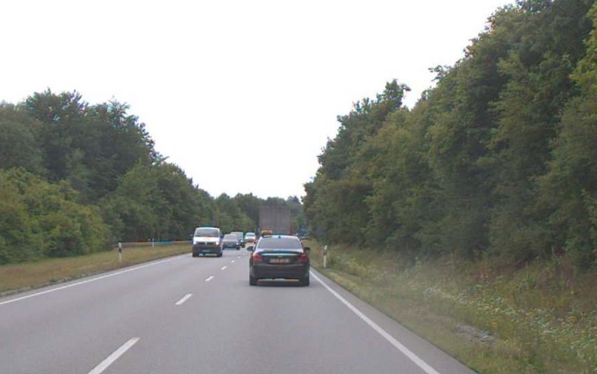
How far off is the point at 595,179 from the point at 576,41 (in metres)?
4.96

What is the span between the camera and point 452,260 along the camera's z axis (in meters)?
40.6

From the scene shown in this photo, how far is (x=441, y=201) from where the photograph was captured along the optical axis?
44824 millimetres

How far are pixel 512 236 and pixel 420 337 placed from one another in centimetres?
1496

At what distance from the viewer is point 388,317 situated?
20.8 metres

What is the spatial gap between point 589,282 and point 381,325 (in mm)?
7225

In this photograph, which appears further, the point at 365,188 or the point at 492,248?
the point at 365,188

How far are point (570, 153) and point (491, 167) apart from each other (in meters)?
6.89

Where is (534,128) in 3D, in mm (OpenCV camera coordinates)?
(6405, -1497, 29977)

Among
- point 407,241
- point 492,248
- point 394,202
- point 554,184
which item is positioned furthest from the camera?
point 394,202

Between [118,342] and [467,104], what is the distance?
22.7 metres

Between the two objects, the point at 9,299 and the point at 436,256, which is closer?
the point at 9,299

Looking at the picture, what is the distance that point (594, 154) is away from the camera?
2231 centimetres

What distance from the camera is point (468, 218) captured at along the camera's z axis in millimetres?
35988

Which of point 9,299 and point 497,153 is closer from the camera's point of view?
point 9,299

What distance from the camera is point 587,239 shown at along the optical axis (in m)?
25.6

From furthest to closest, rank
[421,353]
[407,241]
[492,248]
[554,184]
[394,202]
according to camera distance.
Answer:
[394,202], [407,241], [492,248], [554,184], [421,353]

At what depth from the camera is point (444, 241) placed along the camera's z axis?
43.9 meters

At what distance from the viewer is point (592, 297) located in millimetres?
22745

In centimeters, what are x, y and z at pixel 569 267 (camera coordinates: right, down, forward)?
(657, 185, 2672)

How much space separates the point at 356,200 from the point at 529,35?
36.1 m

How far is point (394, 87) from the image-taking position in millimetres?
79697

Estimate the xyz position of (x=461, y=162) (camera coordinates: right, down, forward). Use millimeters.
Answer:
(5381, -782, 36476)
